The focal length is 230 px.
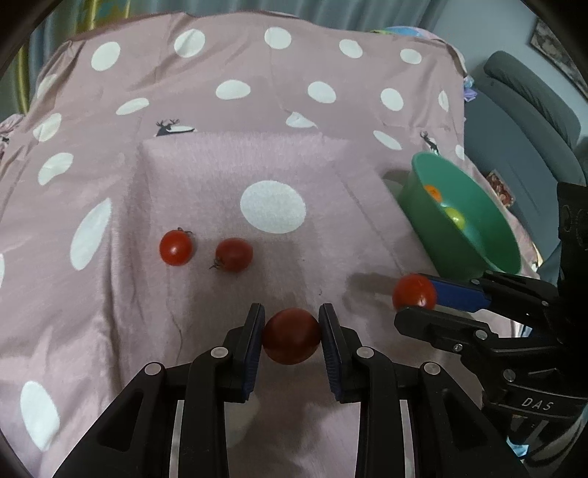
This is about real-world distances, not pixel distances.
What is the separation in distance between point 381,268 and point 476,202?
24.5 cm

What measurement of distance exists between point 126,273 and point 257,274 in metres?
0.107

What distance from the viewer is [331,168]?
10.51 inches

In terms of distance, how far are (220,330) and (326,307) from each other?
84 mm

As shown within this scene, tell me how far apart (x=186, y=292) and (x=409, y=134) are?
58.3 centimetres

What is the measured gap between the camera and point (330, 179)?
0.846 ft

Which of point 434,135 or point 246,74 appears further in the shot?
point 434,135

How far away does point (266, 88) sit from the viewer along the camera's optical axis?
37.2cm

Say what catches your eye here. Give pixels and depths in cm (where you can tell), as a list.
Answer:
- red tomato (291, 335): 10.0 cm
- pink dotted cloth (257, 154): 24.6 cm
- raised square block (239, 173): 23.7 cm
- grey sofa (526, 110)

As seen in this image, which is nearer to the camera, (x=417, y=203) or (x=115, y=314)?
(x=115, y=314)

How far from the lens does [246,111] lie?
0.325 metres

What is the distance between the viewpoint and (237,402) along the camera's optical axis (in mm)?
66

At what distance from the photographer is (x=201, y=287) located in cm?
16.5

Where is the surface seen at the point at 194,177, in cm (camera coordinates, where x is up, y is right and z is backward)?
(7.9, -10.4, -21.7)

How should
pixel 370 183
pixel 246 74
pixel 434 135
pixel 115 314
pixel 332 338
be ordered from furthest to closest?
pixel 434 135 → pixel 246 74 → pixel 370 183 → pixel 115 314 → pixel 332 338

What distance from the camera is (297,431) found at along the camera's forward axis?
0.118 meters

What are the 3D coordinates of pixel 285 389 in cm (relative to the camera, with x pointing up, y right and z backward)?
(-9.7, -0.4, -13.8)

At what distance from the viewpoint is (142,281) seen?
0.149 m
